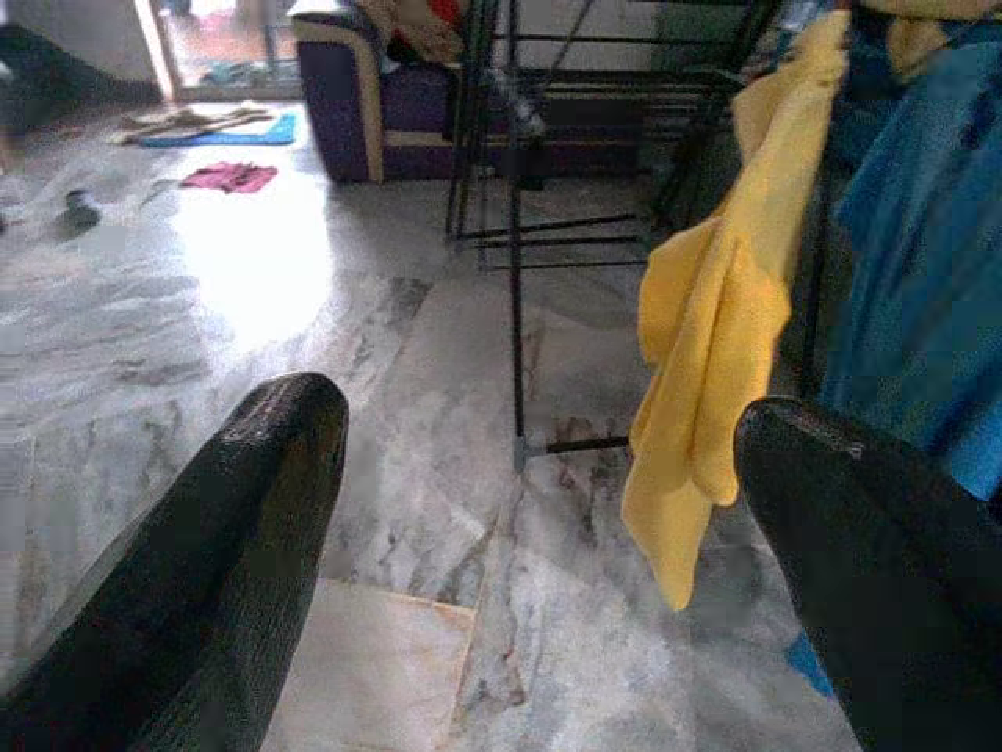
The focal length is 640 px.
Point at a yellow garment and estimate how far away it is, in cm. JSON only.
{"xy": [714, 298], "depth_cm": 40.8}
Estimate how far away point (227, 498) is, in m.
0.07
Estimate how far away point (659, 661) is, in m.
0.82
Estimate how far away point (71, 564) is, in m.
0.88
